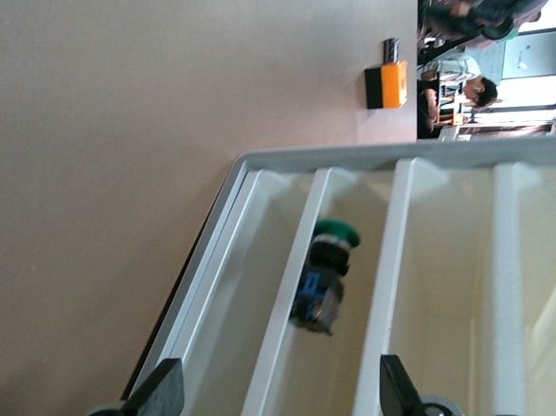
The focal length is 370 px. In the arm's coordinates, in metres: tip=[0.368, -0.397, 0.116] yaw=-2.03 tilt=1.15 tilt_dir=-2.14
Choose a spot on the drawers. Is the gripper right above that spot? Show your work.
Drawers: at (275, 395)
Going straight down, the gripper lands at: (98, 322)
Gap right in the picture ≈ 0.041 m
Gap up in the picture ≈ -0.050 m
Picture right, in the arm's axes = (cos(yaw), sin(yaw)) = (cos(-2.03), sin(-2.03)) = (-0.443, -0.896)
Picture up, in the arm's axes = (-sin(yaw), cos(yaw)) = (0.896, -0.443)
Move = gap right * picture right + gap up * picture up = 0.041 * (-0.443, -0.896) + (-0.050) * (0.896, -0.443) = (-0.063, -0.015) m
Target = tip + move = (0.368, -0.397) + (-0.063, -0.015) = (0.305, -0.412) m
Length of the move = sqrt((-0.063)^2 + (-0.015)^2) = 0.065 m
Lined up (within 0.02 m)? 0.065 >= 0.02, so no
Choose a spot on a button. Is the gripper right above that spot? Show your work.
Button: at (325, 282)
Going straight down, the gripper lands at: (98, 322)
Gap right in the picture ≈ 0.091 m
Gap up in the picture ≈ 0.009 m
Picture right, in the arm's axes = (cos(yaw), sin(yaw)) = (cos(-2.03), sin(-2.03)) = (-0.443, -0.896)
Picture up, in the arm's axes = (-sin(yaw), cos(yaw)) = (0.896, -0.443)
Move = gap right * picture right + gap up * picture up = 0.091 * (-0.443, -0.896) + 0.009 * (0.896, -0.443) = (-0.032, -0.086) m
Target = tip + move = (0.368, -0.397) + (-0.032, -0.086) = (0.336, -0.483) m
Length of the move = sqrt((-0.032)^2 + (-0.086)^2) = 0.092 m
Lined up (within 0.02 m)? 0.092 >= 0.02, so no
